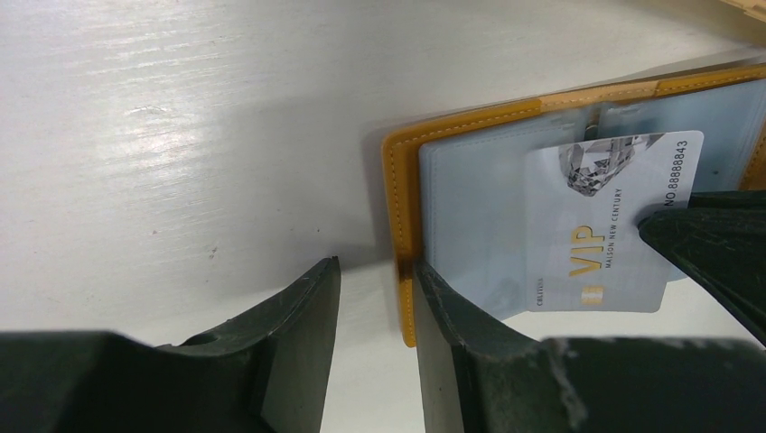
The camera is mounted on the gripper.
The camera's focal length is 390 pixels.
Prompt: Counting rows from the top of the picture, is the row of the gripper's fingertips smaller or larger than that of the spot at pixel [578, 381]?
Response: Smaller

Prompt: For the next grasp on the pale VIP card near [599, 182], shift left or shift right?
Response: Right

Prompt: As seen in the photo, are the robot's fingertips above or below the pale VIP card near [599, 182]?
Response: Below

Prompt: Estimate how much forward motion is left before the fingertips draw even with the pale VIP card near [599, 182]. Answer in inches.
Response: 0.7 in

